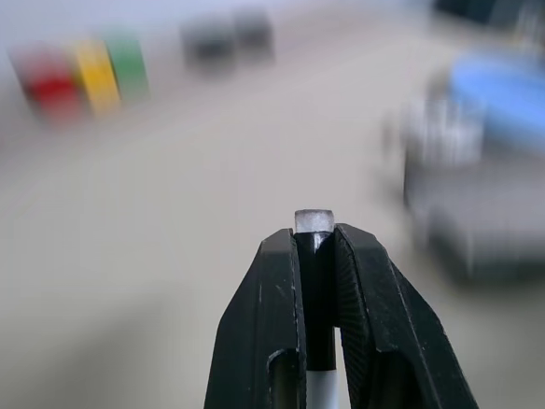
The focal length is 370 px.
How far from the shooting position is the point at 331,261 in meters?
0.090

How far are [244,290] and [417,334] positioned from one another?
0.103ft

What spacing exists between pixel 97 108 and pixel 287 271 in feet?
1.347

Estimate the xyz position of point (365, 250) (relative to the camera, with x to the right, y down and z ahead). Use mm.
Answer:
(20, 10, 77)

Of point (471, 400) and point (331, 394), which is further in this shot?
point (331, 394)

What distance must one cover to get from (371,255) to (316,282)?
0.060 ft

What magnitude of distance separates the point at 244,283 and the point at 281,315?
1.2cm

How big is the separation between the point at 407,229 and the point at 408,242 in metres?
0.013

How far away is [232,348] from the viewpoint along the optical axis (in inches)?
2.38

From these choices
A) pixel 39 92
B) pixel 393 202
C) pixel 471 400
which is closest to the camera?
pixel 471 400

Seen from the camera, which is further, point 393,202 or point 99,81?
point 99,81

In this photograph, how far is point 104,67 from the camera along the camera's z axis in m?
0.460

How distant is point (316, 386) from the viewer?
87mm

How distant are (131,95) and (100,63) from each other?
0.072m

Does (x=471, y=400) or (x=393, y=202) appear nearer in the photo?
(x=471, y=400)

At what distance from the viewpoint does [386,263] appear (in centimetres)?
7.3

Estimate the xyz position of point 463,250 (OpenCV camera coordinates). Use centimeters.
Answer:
(12.3, 3.0, 23.2)

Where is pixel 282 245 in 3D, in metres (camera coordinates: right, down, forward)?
(0.002, 0.009, 0.084)

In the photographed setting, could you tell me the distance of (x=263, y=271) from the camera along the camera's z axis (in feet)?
0.241

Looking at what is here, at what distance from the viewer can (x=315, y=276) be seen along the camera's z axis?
0.089 m

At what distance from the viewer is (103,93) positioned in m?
0.433

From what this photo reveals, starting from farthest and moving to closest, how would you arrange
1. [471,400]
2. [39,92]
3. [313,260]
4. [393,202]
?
[39,92] > [393,202] > [313,260] > [471,400]

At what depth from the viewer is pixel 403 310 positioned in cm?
6.3
